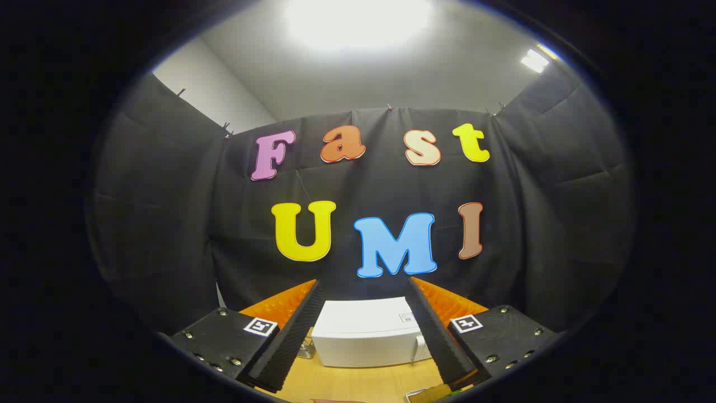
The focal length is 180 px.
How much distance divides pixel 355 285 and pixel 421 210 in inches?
18.36

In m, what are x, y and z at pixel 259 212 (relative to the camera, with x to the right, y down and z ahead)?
(-0.508, 0.023, 0.797)

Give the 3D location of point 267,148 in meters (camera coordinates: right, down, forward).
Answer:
(-0.531, -0.388, 0.872)

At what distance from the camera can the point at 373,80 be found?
158.4cm

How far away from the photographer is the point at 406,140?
82.8 cm

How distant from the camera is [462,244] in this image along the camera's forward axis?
716 millimetres

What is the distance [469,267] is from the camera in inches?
27.74

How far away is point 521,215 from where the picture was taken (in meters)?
0.67

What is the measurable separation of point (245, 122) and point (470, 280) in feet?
8.20

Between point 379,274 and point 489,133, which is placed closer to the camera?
point 379,274

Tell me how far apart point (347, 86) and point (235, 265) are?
2.24 m

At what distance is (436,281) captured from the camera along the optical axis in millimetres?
700

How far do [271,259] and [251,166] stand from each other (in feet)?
1.90

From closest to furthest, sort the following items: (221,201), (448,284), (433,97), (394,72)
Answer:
1. (448,284)
2. (221,201)
3. (394,72)
4. (433,97)

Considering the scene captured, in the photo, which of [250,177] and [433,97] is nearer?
[250,177]

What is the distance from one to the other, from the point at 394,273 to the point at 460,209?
17.04 inches

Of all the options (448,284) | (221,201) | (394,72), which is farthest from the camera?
(394,72)

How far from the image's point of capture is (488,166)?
2.529 feet

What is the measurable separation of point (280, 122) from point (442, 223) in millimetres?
1093

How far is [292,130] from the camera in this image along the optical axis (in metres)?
0.90

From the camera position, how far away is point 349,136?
859mm

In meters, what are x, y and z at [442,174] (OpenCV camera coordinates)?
(0.369, -0.183, 0.780)
